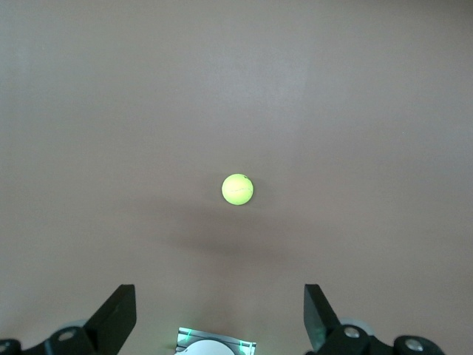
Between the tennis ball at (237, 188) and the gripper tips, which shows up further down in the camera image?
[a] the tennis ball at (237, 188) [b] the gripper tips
[b] the gripper tips
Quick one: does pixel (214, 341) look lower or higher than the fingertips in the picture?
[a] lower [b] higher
[a] lower
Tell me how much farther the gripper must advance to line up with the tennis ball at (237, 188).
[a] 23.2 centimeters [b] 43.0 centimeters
[b] 43.0 centimeters
